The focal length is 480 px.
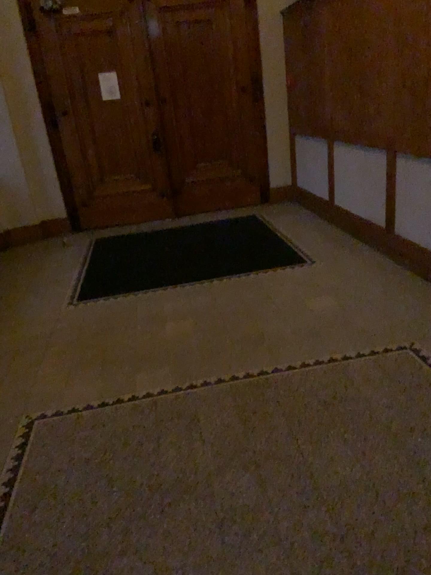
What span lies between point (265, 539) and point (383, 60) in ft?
11.0

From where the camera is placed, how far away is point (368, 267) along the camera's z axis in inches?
153

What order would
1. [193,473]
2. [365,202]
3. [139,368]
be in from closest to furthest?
[193,473] < [139,368] < [365,202]

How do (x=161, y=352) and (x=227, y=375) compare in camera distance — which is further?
(x=161, y=352)

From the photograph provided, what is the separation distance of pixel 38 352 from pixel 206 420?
56.6 inches

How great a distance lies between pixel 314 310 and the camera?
10.6 feet

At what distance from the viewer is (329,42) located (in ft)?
14.8

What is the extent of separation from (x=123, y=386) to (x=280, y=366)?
879 mm

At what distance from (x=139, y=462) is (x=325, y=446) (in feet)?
2.63

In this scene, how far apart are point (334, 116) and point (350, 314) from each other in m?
2.40

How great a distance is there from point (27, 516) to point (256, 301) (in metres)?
2.08

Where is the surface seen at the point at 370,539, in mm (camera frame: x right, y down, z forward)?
(523, 864, 1610)

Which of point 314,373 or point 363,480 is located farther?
point 314,373

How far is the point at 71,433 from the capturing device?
232 cm

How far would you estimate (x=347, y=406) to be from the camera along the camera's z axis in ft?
7.42

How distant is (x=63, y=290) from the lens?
423 cm

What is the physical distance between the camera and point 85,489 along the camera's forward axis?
6.44 feet

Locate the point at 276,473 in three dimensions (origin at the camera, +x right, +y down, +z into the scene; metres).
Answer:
(0.25, 0.77, 1.92)

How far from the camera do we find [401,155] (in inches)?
143

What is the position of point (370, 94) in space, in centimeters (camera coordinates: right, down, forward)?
(126, -151, 388)

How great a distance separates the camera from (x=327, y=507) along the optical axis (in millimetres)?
1746

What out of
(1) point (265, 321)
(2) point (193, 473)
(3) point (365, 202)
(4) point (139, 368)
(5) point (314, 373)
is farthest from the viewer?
(3) point (365, 202)

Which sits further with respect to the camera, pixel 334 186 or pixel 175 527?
pixel 334 186
